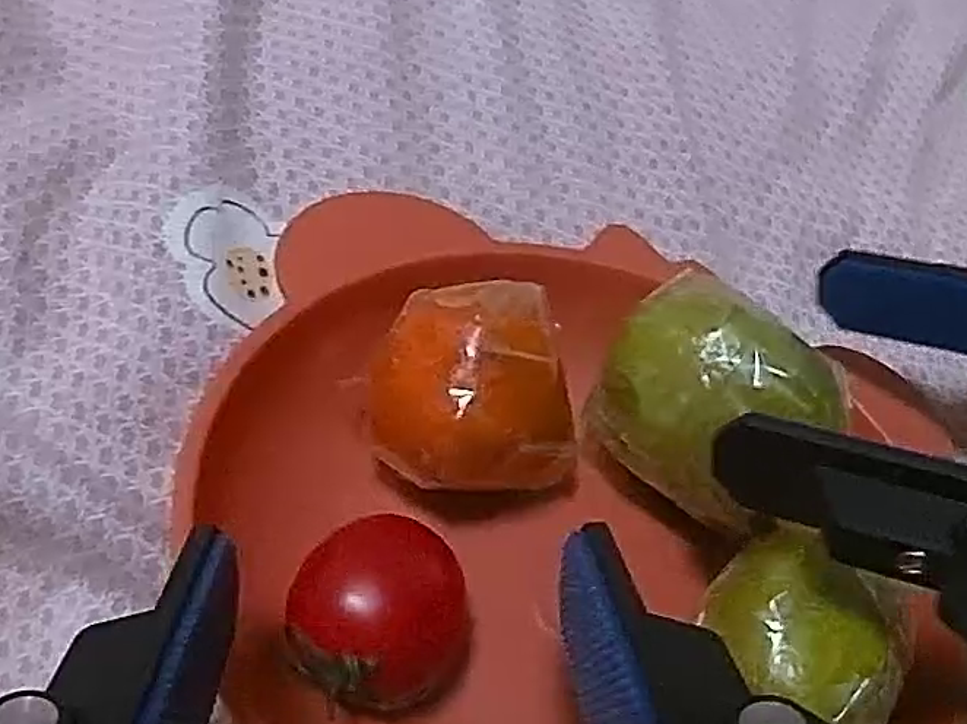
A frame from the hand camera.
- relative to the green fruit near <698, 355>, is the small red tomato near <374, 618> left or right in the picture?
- left
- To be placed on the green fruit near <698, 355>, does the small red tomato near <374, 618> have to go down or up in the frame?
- up
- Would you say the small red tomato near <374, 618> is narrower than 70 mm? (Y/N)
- Y
